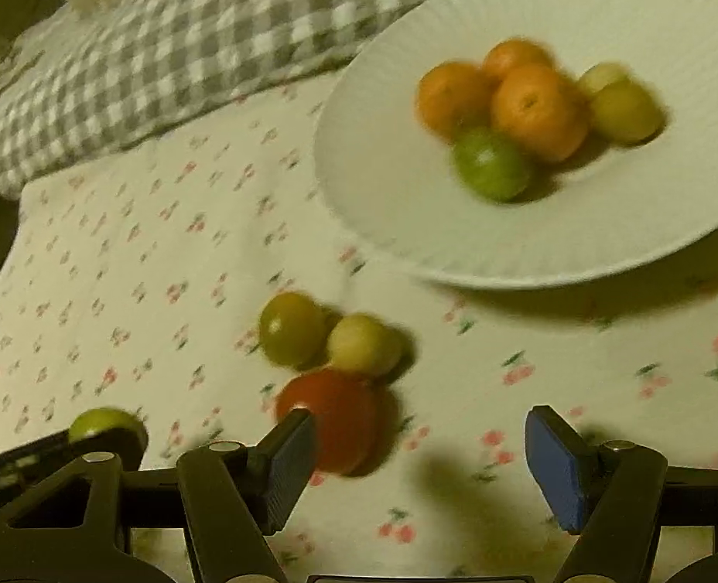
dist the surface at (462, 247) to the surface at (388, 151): 7.9 centimeters
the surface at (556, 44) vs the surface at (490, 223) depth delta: 4.8 centimeters
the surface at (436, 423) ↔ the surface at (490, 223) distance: 7.7 centimeters
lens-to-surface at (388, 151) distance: 25.7 centimeters
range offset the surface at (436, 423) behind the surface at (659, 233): 4.2 centimeters
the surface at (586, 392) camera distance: 18.0 centimeters
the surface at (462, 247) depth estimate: 19.8 centimeters
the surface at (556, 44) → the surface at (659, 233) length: 14.9 centimeters
